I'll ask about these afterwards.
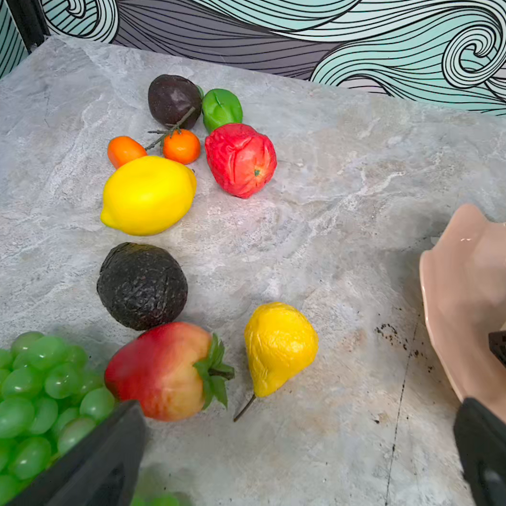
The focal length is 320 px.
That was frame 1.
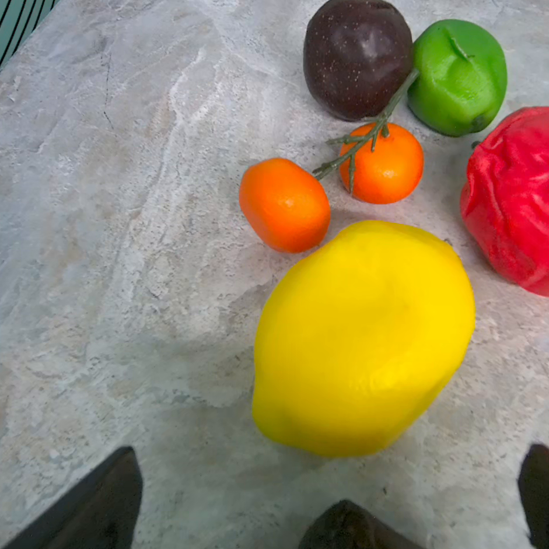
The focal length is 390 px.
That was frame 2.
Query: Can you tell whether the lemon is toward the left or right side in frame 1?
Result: Left.
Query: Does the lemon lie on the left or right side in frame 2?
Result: Right.
